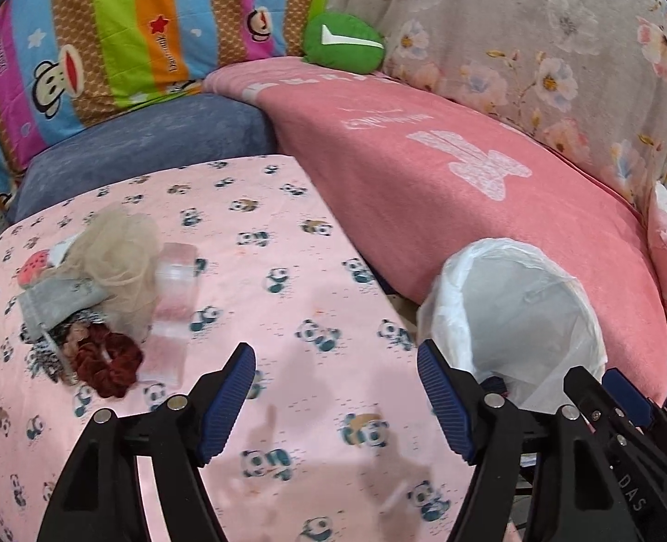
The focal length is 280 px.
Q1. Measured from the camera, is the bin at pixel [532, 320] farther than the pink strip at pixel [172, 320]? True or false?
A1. True.

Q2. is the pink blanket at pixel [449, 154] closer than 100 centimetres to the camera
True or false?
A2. True.

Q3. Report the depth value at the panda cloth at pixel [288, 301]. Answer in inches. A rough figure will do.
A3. 10

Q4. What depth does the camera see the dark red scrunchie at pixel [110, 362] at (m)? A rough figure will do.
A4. 0.17

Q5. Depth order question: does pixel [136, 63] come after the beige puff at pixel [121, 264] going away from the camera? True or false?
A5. True.

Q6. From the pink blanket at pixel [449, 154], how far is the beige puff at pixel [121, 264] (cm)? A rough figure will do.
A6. 50

